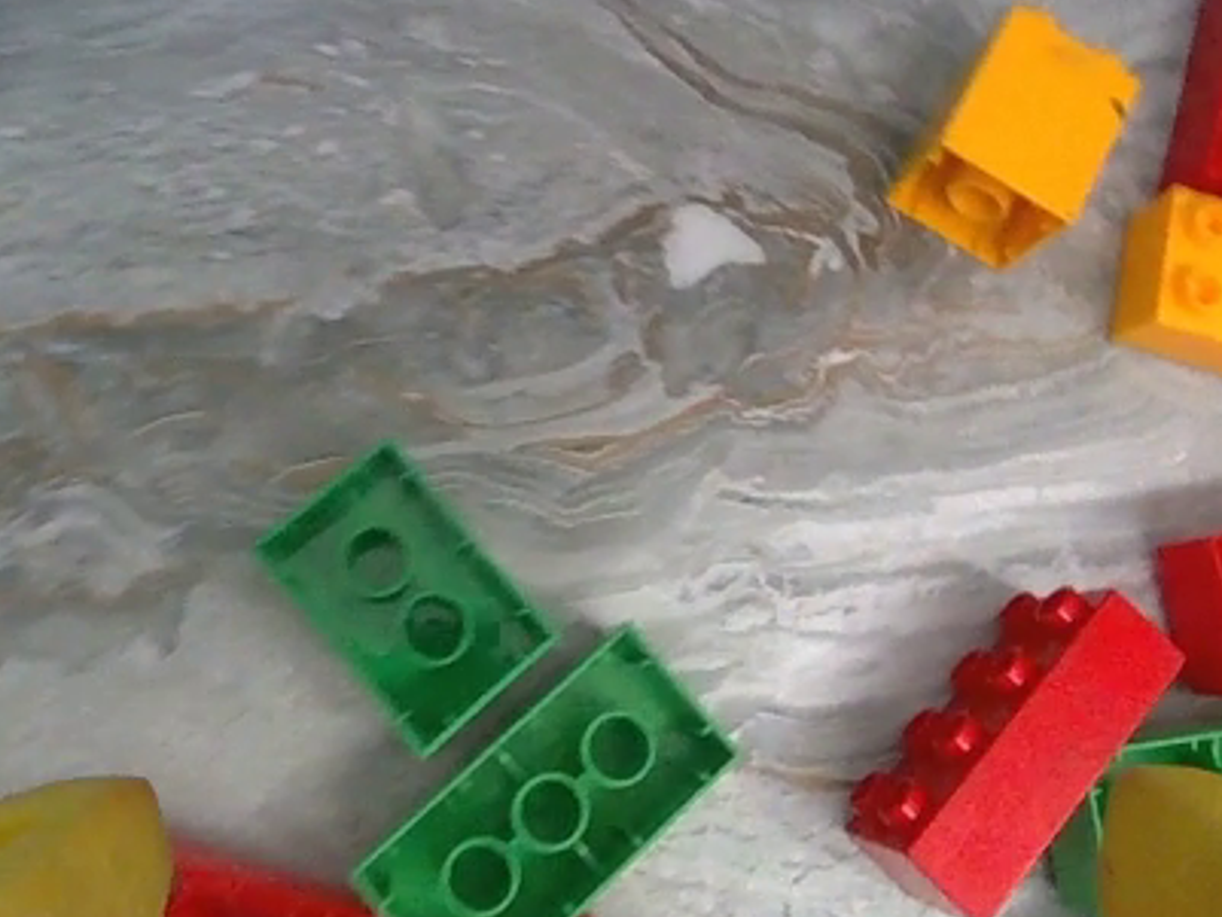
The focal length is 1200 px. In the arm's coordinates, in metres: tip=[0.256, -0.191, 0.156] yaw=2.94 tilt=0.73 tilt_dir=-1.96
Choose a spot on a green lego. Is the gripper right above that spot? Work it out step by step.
Green lego: at (513, 848)
Going straight down, the gripper lands at: (514, 775)
Error right in the image ~ 0.000 m
Error up in the image ~ -0.012 m
Image right, in the arm's axes = (cos(yaw), sin(yaw)) = (cos(2.94), sin(2.94)) = (-0.980, 0.200)
Image up, in the arm's axes = (-sin(yaw), cos(yaw)) = (-0.200, -0.980)
Move = error right * image right + error up * image up = 0.000 * (-0.980, 0.200) + (-0.012) * (-0.200, -0.980) = (0.002, 0.012) m
Goal = tip + move = (0.256, -0.191) + (0.002, 0.012) = (0.258, -0.179) m
Length of the move = sqrt(0.002**2 + 0.012**2) = 0.012 m
Lined up (within 0.02 m)? 0.012 < 0.02, so yes
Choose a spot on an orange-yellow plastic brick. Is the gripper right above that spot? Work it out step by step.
Orange-yellow plastic brick: at (1001, 178)
Going straight down, the gripper lands at: (514, 775)
Error right in the image ~ 0.093 m
Error up in the image ~ 0.114 m
Image right, in the arm's axes = (cos(yaw), sin(yaw)) = (cos(2.94), sin(2.94)) = (-0.980, 0.200)
Image up, in the arm's axes = (-sin(yaw), cos(yaw)) = (-0.200, -0.980)
Move = error right * image right + error up * image up = 0.093 * (-0.980, 0.200) + 0.114 * (-0.200, -0.980) = (-0.114, -0.093) m
Goal = tip + move = (0.256, -0.191) + (-0.114, -0.093) = (0.142, -0.284) m
Length of the move = sqrt((-0.114)**2 + (-0.093)**2) = 0.147 m
Lined up (within 0.02 m)? 0.147 >= 0.02, so no
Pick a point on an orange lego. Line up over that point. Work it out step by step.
Orange lego: at (1211, 275)
Going straight down, the gripper lands at: (514, 775)
Error right in the image ~ 0.144 m
Error up in the image ~ 0.101 m
Image right, in the arm's axes = (cos(yaw), sin(yaw)) = (cos(2.94), sin(2.94)) = (-0.980, 0.200)
Image up, in the arm's axes = (-sin(yaw), cos(yaw)) = (-0.200, -0.980)
Move = error right * image right + error up * image up = 0.144 * (-0.980, 0.200) + 0.101 * (-0.200, -0.980) = (-0.161, -0.070) m
Goal = tip + move = (0.256, -0.191) + (-0.161, -0.070) = (0.095, -0.261) m
Length of the move = sqrt((-0.161)**2 + (-0.070)**2) = 0.176 m
Lined up before the move (within 0.02 m)? 0.176 >= 0.02, so no
